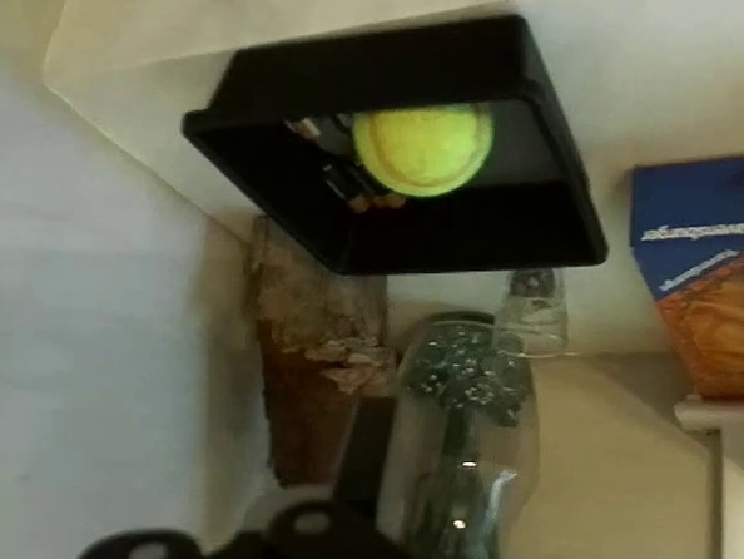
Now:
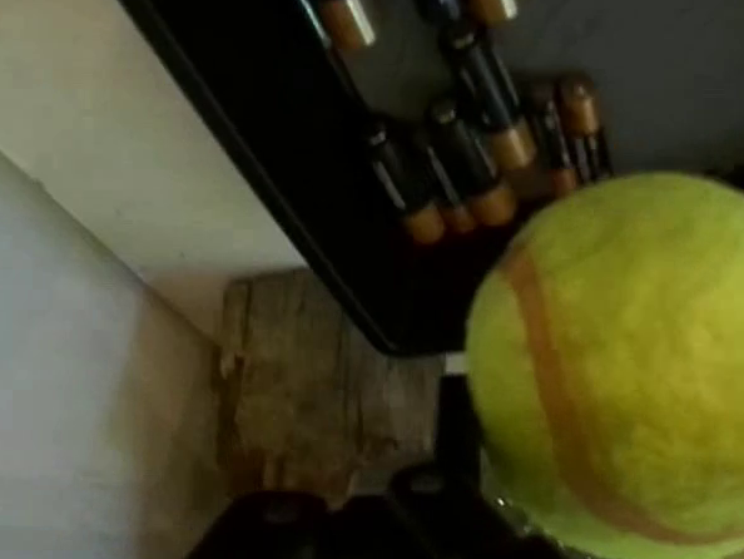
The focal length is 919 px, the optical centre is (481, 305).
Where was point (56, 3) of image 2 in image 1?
[165, 109]
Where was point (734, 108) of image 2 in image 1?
[513, 161]
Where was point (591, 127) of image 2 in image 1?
hidden
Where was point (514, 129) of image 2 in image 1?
hidden
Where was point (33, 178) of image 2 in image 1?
[148, 168]
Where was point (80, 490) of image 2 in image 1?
[176, 332]
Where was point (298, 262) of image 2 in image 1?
hidden
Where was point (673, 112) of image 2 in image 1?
hidden
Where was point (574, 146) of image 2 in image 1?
hidden
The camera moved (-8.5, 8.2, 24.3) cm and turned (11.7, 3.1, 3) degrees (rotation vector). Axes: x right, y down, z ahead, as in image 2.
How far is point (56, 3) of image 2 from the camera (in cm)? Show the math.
In image 1: (165, 109)
Lens distortion: small
Corrected for the turn = (165, 109) rotated by (-11.7, -3.1, -3) degrees = (110, 315)
Parallax in y = 315 - 3 = 312 px
Pixels from centre = 315 - 305 = 10 px
Depth = (focal length × move down - pixels from centre × move ahead) / parallax = (919 × 8.2 - 10 × 24.3) / 312 = (7535.8 - 243) / 312 = 7292.8 / 312 = 23.4 cm
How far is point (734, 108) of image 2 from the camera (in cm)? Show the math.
In image 1: (513, 161)
Lens distortion: small
Corrected for the turn = (513, 161) rotated by (-11.7, -3.1, -3) degrees = (460, 350)
Parallax in x = 460 - 734 = -274 px
Pixels from centre = 460 - 481 = -21 px
Depth = (focal length × move right - pixels from centre × move ahead) / parallax = (919 × (-8.5) - (-21) × 24.3) / (-274) = (-7811.5 - (-510.3)) / (-274) = -7301.2 / (-274) = 26.6 cm
